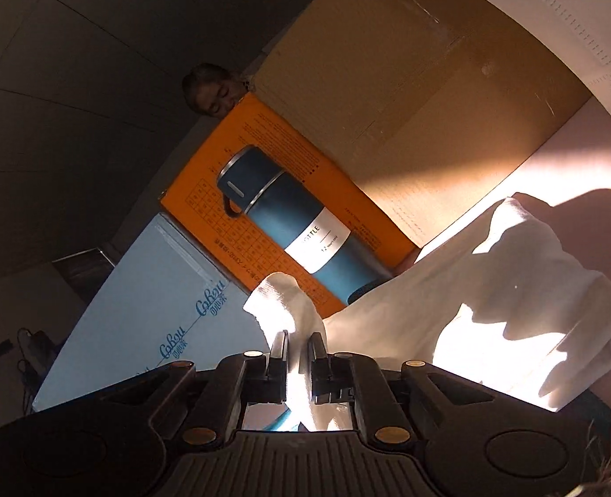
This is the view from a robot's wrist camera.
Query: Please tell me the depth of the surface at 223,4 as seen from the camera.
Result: 2206 mm
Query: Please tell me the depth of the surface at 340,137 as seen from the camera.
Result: 329 mm
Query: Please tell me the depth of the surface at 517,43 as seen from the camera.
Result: 224 mm
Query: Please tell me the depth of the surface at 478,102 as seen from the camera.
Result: 267 mm
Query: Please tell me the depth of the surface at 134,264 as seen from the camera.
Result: 408 mm
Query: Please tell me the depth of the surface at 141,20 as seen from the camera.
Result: 1688 mm
